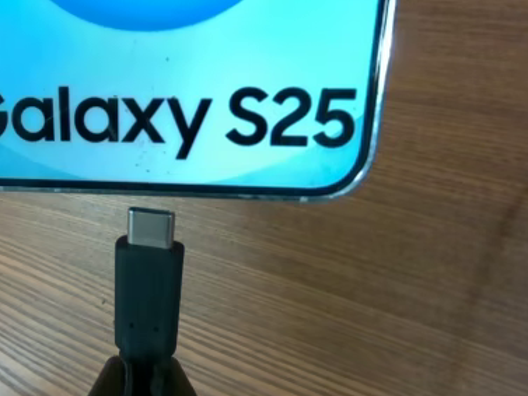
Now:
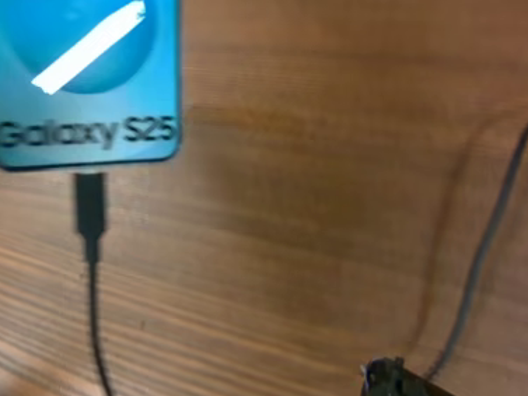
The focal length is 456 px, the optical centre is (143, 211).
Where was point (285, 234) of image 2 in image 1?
[322, 278]
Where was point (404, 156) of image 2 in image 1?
[456, 208]
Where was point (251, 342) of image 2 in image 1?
[278, 389]
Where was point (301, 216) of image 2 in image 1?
[342, 261]
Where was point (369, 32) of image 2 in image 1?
[426, 77]
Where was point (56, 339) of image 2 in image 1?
[71, 364]
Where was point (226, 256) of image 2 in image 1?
[257, 296]
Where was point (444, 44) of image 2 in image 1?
[507, 94]
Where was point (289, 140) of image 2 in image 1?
hidden
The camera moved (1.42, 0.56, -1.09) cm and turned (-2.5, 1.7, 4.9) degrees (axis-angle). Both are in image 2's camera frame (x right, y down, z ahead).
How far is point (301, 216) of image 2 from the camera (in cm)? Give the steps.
Match in image 1: (342, 261)
Lens distortion: small
With the camera's turn undone = (342, 261) rotated by (2.5, -1.7, -4.9) degrees = (328, 224)
Disparity in x = 328 - 301 = 27 px
Pixels from centre = 328 - 143 = 185 px
Depth = (focal length × move right - pixels from centre × move ahead) / disparity = (456 × 1.42 - 185 × (-1.09)) / 27 = (647.52 - (-201.65)) / 27 = 849.17 / 27 = 31.5 cm
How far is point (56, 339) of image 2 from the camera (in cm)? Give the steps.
Match in image 1: (71, 364)
Lens distortion: small
With the camera's turn undone = (71, 364) rotated by (2.5, -1.7, -4.9) degrees = (71, 349)
Disparity in x = 71 - 56 = 15 px
Pixels from centre = 71 - 143 = -72 px
Depth = (focal length × move right - pixels from centre × move ahead) / disparity = (456 × 1.42 - (-72) × (-1.09)) / 15 = (647.52 - 78.48) / 15 = 569.04 / 15 = 37.9 cm
